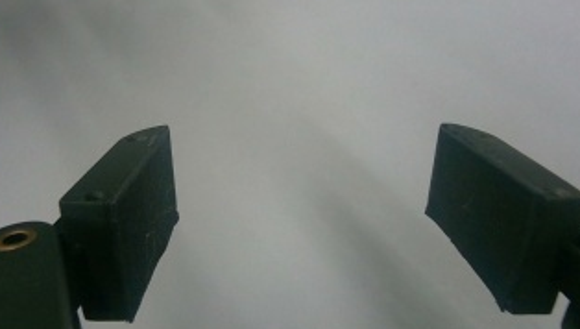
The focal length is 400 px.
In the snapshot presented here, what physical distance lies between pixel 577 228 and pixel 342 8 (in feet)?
0.570

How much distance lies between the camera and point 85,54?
0.244 m

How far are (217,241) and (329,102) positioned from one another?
82mm

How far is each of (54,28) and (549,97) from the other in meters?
0.291

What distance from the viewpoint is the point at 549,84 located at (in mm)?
171

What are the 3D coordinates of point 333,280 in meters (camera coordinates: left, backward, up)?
(-0.016, -0.153, -0.044)

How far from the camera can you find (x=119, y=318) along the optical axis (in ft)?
0.245

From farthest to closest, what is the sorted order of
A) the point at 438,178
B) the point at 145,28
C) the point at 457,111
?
the point at 145,28, the point at 457,111, the point at 438,178

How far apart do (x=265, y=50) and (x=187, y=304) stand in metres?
0.131

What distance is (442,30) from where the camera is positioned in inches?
7.68

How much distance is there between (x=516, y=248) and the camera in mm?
76

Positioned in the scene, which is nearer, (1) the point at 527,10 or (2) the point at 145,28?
(1) the point at 527,10

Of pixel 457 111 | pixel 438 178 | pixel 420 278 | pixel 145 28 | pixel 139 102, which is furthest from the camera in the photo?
pixel 145 28

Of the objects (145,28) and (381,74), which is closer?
(381,74)

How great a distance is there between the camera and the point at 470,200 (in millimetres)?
89

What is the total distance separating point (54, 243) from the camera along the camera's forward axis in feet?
0.218

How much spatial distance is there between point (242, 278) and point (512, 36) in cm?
16.1

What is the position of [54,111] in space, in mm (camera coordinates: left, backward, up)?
(137, -228, 31)

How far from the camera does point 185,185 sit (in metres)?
0.186

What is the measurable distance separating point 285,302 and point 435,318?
0.175ft

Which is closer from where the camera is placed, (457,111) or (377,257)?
(377,257)

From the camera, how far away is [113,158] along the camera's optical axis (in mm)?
84

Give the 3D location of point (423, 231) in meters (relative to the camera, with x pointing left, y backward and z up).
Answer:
(-0.051, -0.154, -0.026)
